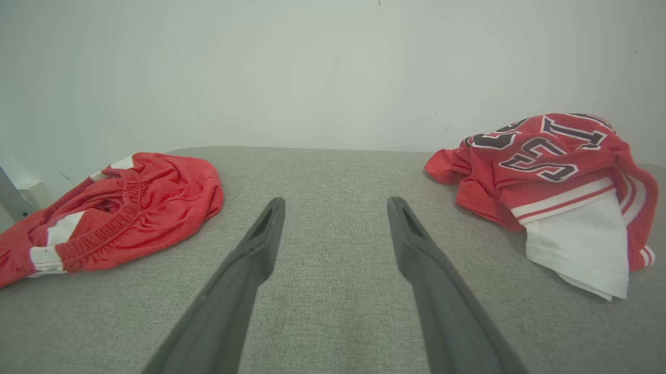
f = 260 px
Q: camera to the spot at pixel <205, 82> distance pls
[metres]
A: 0.578 m
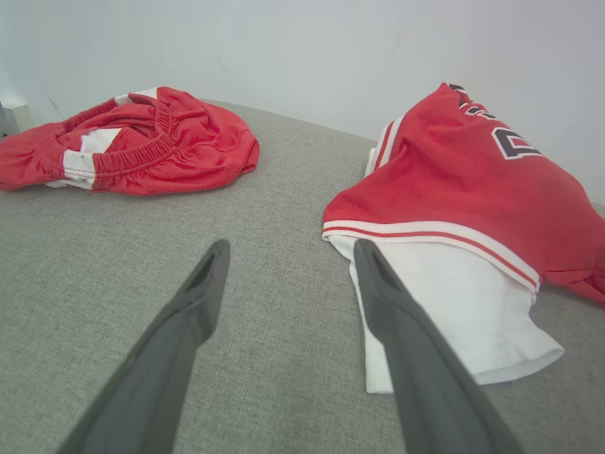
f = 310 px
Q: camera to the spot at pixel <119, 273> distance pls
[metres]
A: 0.199 m
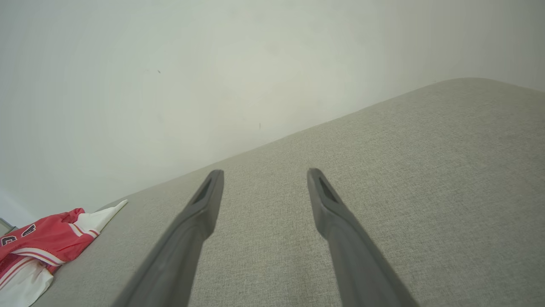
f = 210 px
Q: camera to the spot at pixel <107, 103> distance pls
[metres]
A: 0.623 m
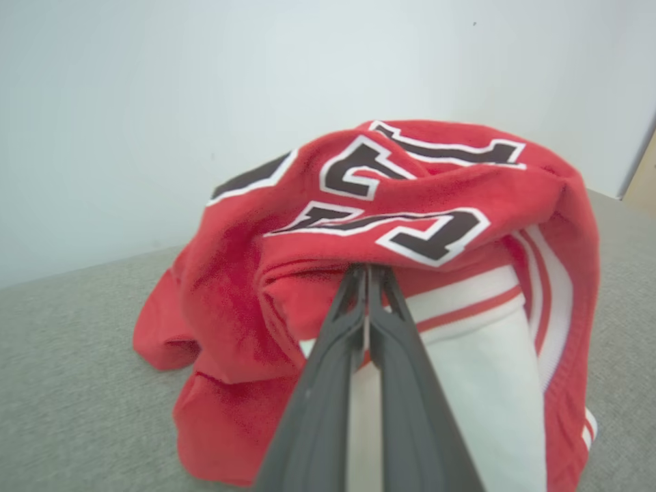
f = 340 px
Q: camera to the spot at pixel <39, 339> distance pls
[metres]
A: 0.192 m
